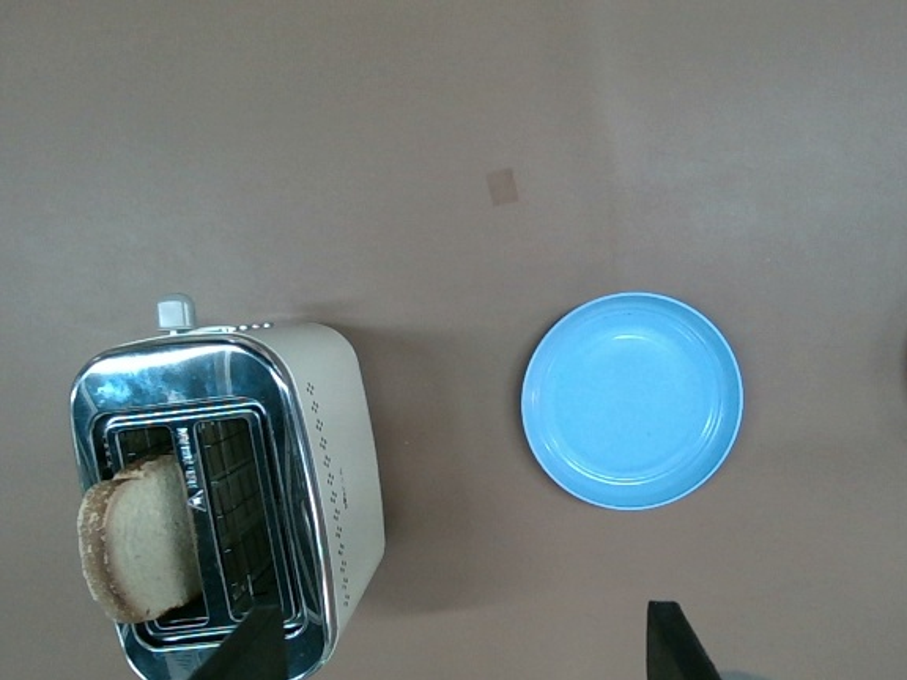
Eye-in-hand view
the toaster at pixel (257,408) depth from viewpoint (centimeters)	38.9
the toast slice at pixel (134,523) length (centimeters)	9.7
